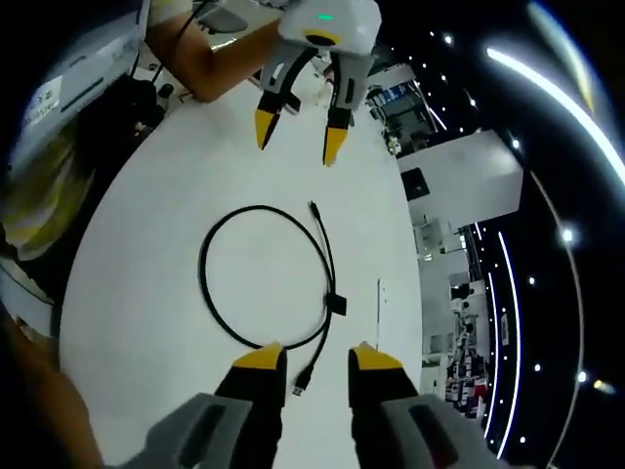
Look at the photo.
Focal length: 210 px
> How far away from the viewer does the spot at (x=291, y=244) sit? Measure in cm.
Depth: 31.9 cm.
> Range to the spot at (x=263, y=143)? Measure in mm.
That's 212 mm.
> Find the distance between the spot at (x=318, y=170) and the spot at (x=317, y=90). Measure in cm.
Straight line: 43.9 cm.
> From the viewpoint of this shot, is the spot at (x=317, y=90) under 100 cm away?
Yes
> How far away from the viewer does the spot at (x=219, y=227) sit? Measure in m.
Maybe 0.225 m.
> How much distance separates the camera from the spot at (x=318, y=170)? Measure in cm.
The spot at (x=318, y=170) sits about 43.9 cm away.
